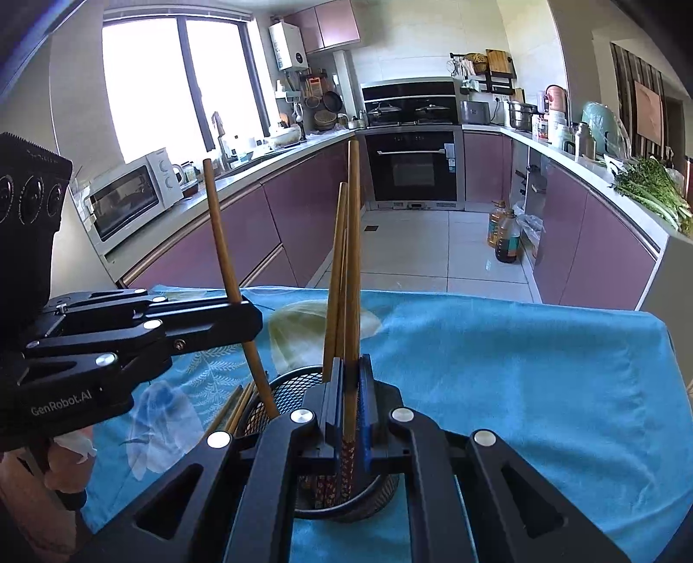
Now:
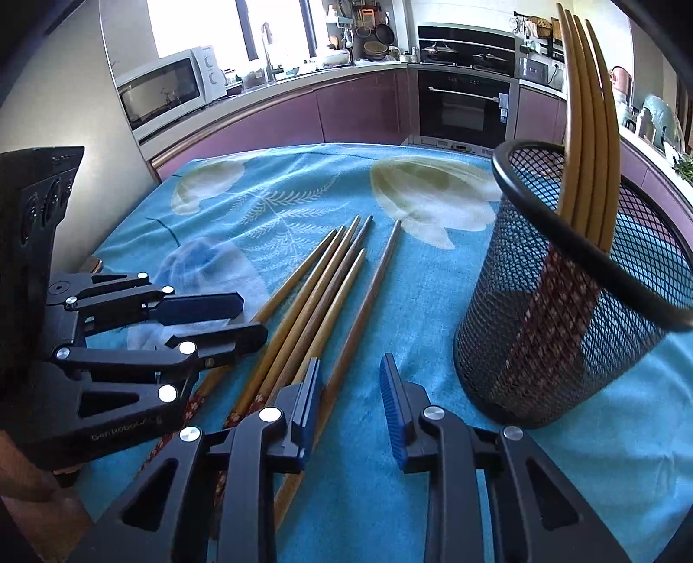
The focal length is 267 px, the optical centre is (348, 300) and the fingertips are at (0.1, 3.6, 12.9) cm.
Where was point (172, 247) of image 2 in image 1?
[146, 385]
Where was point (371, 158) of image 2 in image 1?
[271, 308]
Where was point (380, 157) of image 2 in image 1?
[277, 307]
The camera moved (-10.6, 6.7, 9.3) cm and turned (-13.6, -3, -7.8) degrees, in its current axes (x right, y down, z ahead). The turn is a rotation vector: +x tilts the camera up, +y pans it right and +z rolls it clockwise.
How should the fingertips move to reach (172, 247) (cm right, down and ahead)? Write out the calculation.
In image 1: (146, 385)
Lens distortion: too large to triangulate
Depth by eye ≈ 23.6 cm
Right of the camera ≈ -18.8 cm
Down from the camera ≈ -5.6 cm
From the fingertips = (right, down, depth) − fingertips = (-18.8, -5.6, 23.6) − (0.1, 3.6, 12.9) = (-18.9, -9.2, 10.7) cm
Between the fingers? no
